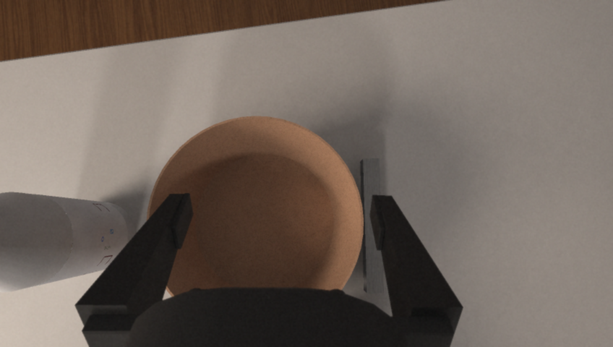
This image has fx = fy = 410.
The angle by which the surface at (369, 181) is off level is 0 degrees.
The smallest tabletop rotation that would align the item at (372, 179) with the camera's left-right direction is 89 degrees.
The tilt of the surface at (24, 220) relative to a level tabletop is 65 degrees.
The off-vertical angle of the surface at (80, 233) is 0 degrees.
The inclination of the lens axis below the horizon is 83 degrees.
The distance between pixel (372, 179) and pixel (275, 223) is 0.09 m.
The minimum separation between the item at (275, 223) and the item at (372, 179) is 0.02 m.
